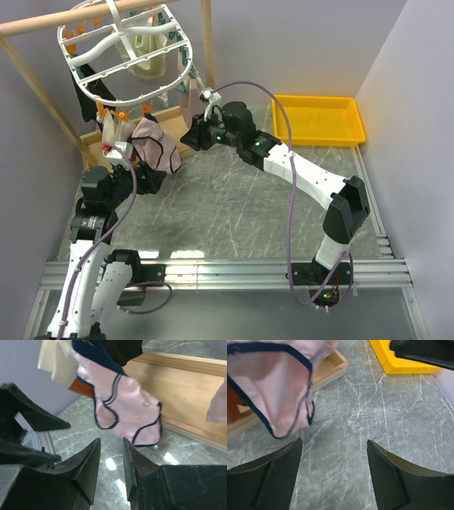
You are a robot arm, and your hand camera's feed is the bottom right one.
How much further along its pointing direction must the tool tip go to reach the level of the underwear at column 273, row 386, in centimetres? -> 7.0 centimetres
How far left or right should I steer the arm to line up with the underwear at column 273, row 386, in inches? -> left: 3.2 inches
